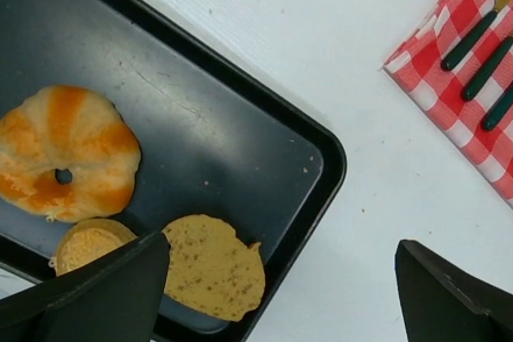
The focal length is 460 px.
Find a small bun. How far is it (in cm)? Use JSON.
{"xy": [88, 248], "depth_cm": 36.0}
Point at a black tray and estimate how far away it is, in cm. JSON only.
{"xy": [216, 133], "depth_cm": 41.0}
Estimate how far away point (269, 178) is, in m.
0.428
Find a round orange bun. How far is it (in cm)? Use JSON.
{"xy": [63, 151], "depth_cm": 33.8}
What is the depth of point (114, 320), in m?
0.105
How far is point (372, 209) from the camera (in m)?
0.460
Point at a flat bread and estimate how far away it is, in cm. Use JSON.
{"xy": [213, 265], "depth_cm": 40.0}
